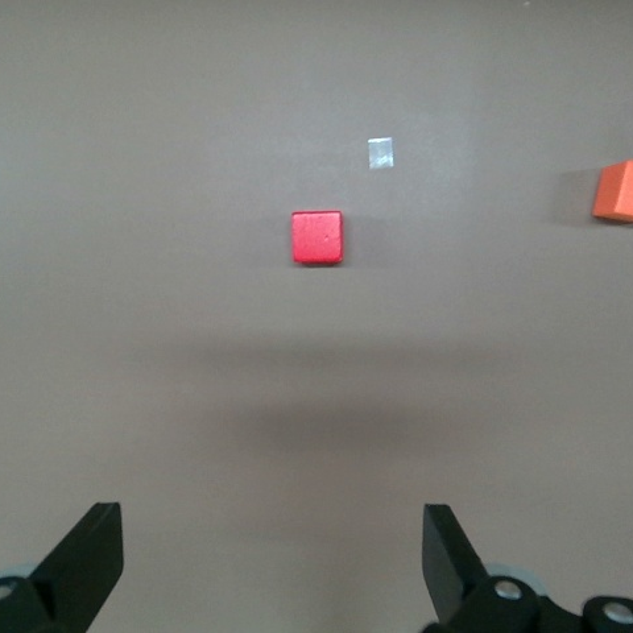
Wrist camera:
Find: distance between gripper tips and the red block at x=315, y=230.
0.364 m
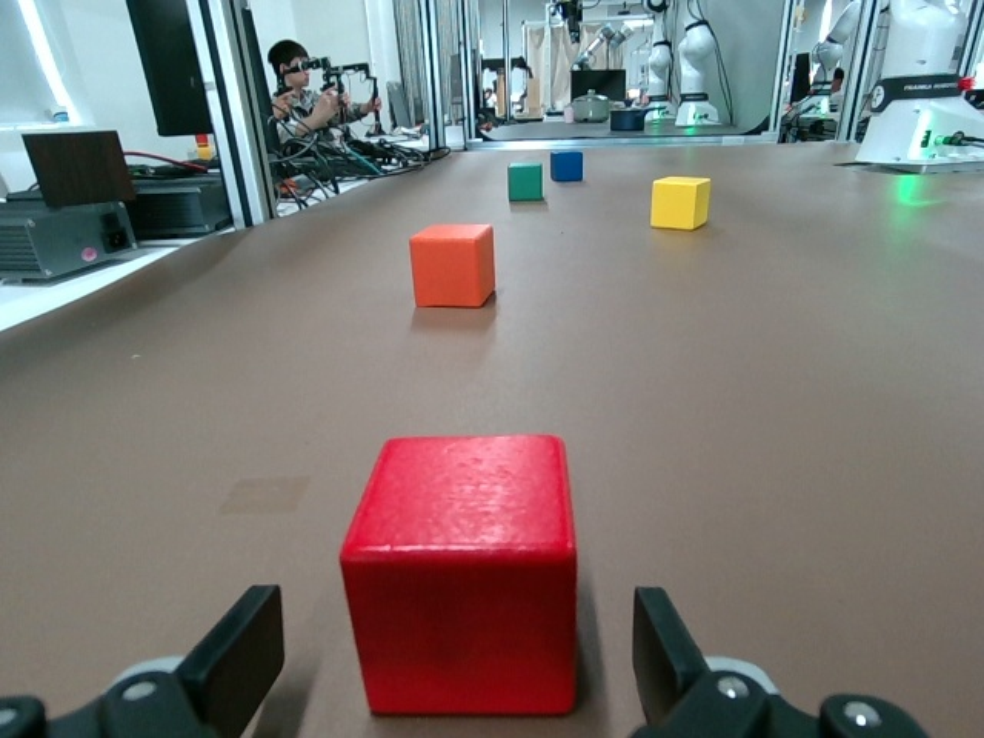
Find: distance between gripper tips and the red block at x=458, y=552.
0.051 m
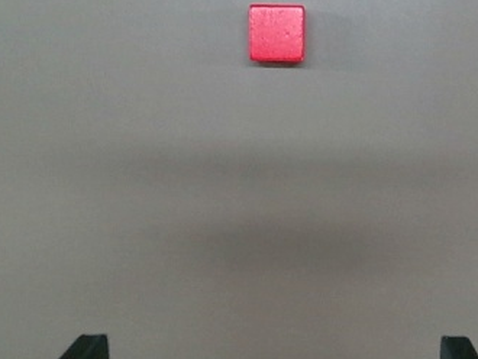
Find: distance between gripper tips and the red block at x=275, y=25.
0.362 m
